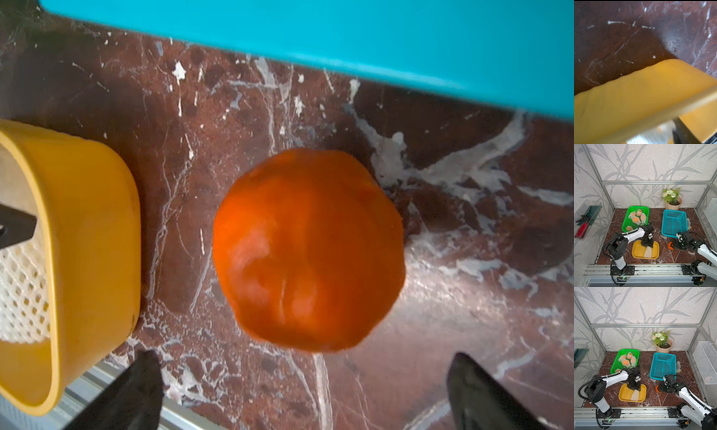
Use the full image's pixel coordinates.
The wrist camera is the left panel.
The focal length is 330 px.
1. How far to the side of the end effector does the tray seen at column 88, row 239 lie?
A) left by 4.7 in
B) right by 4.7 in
A
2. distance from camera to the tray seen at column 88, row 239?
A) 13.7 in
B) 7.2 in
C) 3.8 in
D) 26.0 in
B
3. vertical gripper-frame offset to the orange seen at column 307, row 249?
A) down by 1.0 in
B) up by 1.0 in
B
